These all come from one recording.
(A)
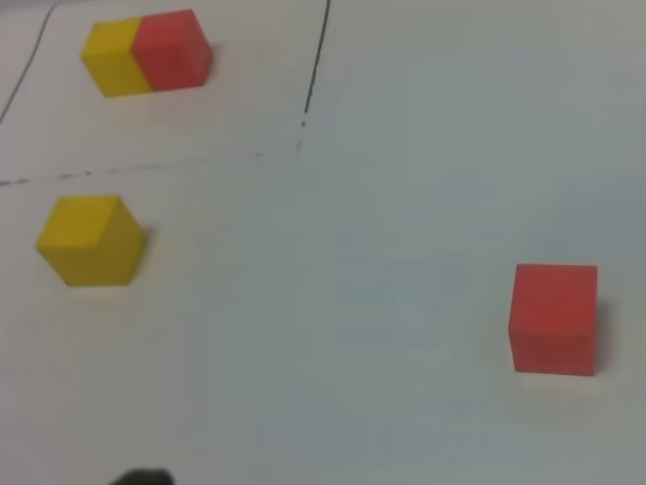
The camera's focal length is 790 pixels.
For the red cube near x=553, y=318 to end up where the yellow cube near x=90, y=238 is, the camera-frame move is 253 mm left, 44 mm up and 96 mm forward.
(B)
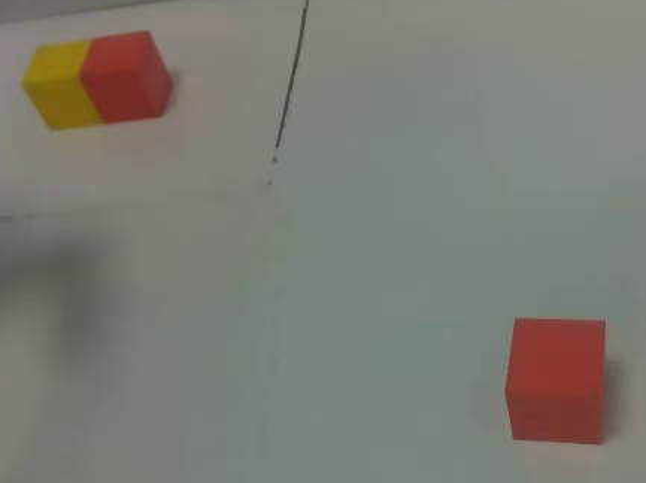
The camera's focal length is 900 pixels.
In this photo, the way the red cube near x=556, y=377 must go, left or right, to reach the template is left.
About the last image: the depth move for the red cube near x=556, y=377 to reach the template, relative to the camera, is farther
